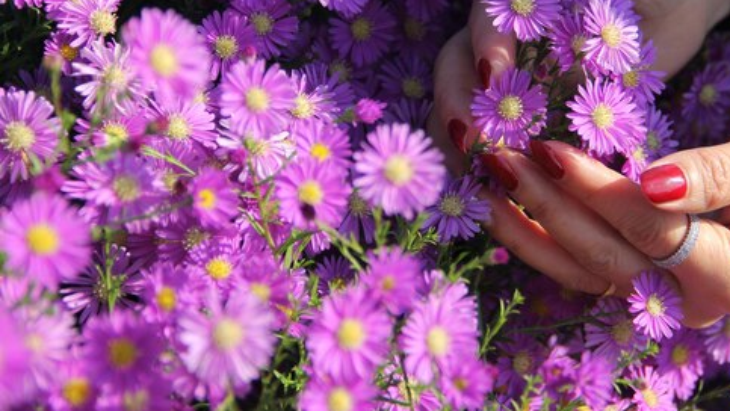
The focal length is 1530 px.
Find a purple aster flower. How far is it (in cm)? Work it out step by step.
Pixel: (227, 342)
Edges: (204, 384), (251, 293)
Size in pixels = sqrt((251 - 204)^2 + (384 - 293)^2) = 102 px
Actual size ≈ 2.9 cm
Depth = focal length * actual size / size in pixels = 1530 * 2.9 / 102 = 43.5 cm
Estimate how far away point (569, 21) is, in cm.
51.9
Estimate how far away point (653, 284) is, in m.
0.534
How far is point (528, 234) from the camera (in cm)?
53.9
